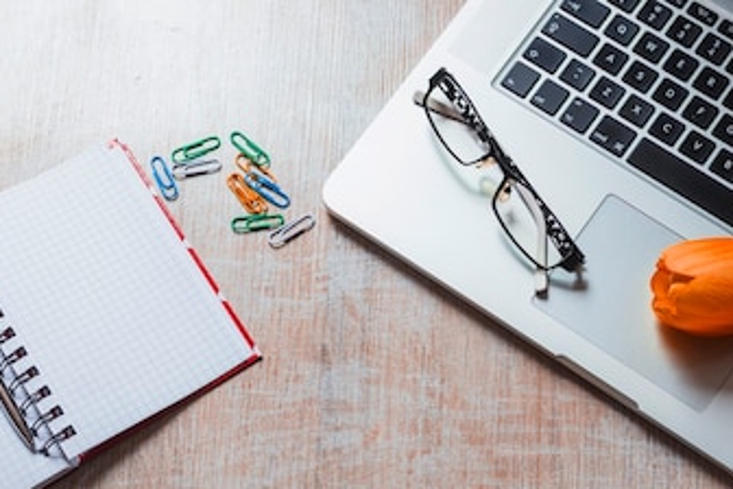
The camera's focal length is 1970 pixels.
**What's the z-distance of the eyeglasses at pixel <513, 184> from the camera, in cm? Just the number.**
107.1

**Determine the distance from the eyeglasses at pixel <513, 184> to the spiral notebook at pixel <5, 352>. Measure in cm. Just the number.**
29.0

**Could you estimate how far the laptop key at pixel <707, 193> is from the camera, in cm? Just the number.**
107.2

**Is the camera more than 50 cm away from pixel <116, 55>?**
yes

